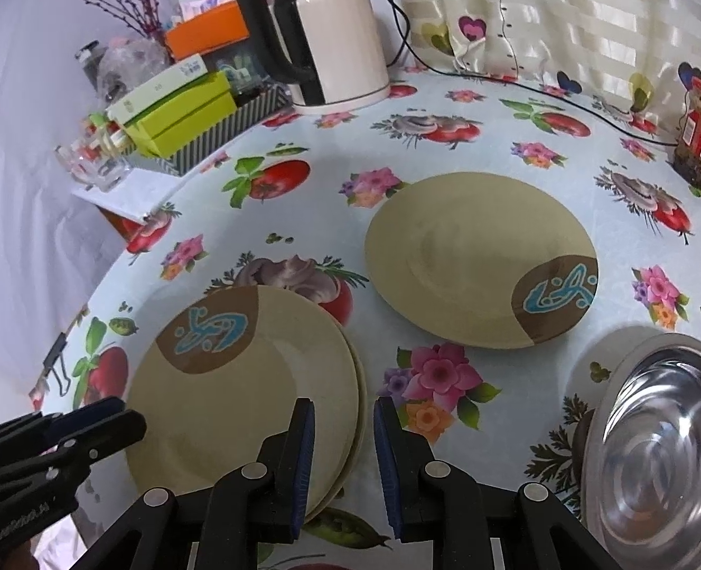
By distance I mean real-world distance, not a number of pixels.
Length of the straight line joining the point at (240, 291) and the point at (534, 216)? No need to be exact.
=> Between the point at (240, 291) and the point at (534, 216), the distance is 20 cm.
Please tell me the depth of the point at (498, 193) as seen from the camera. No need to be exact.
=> The point at (498, 193) lies at roughly 21 cm from the camera.
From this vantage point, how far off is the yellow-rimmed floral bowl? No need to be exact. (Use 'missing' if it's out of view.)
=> missing
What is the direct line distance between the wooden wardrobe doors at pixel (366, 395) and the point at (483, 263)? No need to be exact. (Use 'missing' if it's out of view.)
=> missing
